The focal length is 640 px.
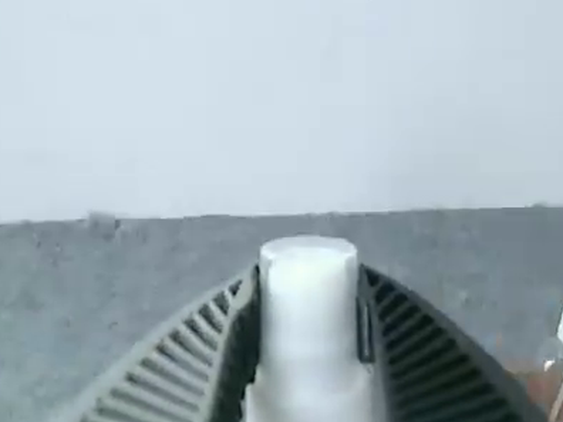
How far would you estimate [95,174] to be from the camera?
1.828 ft

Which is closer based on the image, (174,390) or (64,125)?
(174,390)

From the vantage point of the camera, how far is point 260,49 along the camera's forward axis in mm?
479

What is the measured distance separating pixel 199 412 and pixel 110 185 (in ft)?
1.62

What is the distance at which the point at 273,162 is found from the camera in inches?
20.99

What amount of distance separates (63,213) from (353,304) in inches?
19.58

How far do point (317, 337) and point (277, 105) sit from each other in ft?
1.30

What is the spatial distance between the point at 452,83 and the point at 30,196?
369 mm

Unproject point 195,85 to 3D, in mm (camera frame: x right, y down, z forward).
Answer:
(-67, -97, 502)

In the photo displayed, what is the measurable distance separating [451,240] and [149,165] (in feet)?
0.84

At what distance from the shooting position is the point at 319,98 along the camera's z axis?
1.635 ft

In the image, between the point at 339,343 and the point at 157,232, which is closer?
the point at 339,343

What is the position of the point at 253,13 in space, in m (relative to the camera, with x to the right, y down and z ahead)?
(-0.020, -0.144, 0.465)

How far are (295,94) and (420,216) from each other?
0.14m

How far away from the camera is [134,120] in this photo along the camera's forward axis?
1.725 ft

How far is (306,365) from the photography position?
0.12 meters

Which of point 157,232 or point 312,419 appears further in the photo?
point 157,232

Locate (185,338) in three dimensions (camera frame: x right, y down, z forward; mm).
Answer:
(-15, 20, 106)

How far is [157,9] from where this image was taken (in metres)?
0.47

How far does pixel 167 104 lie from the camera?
0.51 meters

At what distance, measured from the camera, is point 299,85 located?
1.618ft
